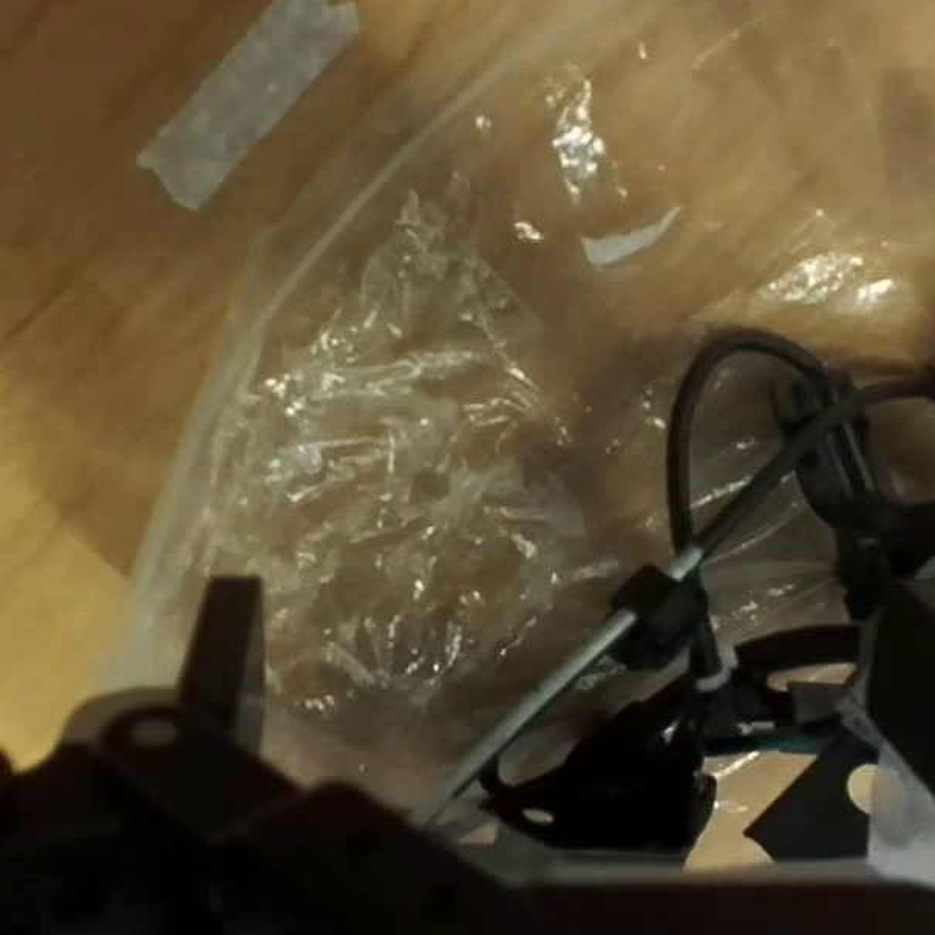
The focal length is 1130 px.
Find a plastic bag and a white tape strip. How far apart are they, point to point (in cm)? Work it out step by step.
Plastic bag: pixel (785, 150), depth ≈ 22.3 cm
White tape strip: pixel (299, 34), depth ≈ 19.0 cm
Gap across the image ≈ 9.4 cm
Depth gap = 22.3 − 19.0 = 3.3 cm
Straight-line distance = √(gap across the image² + depth gap²) = √(9.4² + 3.3²) = 10.0 cm
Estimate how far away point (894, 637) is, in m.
0.16
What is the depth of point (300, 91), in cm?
19.4
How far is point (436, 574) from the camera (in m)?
0.25
